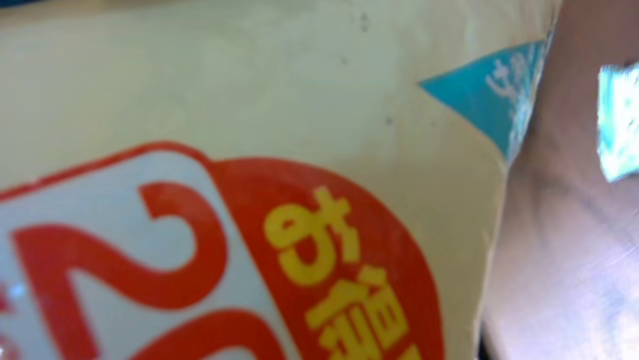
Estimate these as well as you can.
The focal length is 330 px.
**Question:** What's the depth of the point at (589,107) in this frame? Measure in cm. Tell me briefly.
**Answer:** Relative to the camera, the point at (589,107) sits at a depth of 27.2 cm.

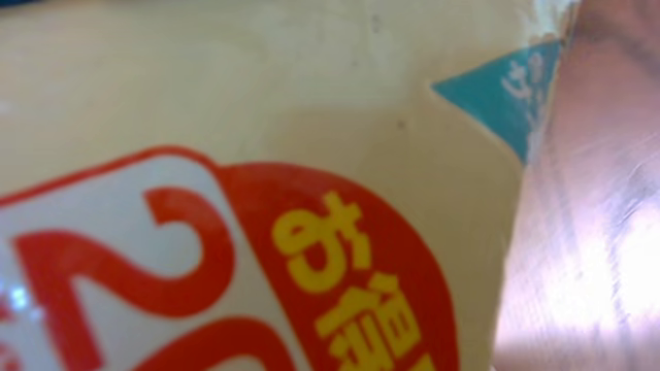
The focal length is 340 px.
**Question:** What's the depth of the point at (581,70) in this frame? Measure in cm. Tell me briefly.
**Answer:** Relative to the camera, the point at (581,70) sits at a depth of 19.8 cm.

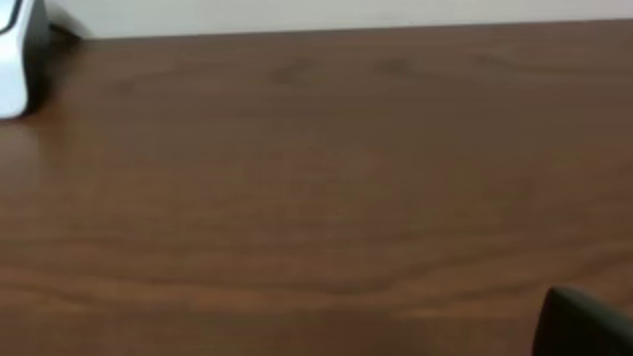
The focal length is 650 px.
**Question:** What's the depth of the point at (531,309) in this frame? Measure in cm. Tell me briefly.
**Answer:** Relative to the camera, the point at (531,309) sits at a depth of 32.7 cm.

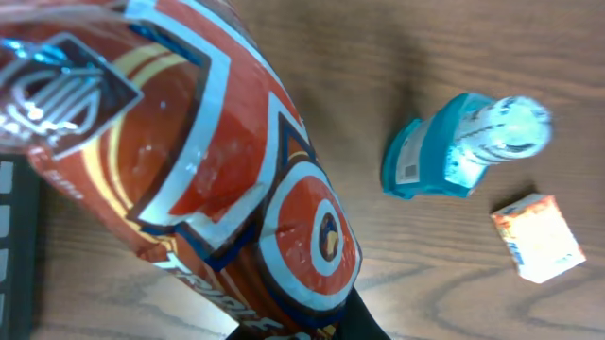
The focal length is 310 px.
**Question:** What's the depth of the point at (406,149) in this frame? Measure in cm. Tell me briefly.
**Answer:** Relative to the camera, the point at (406,149) sits at a depth of 26.1 cm.

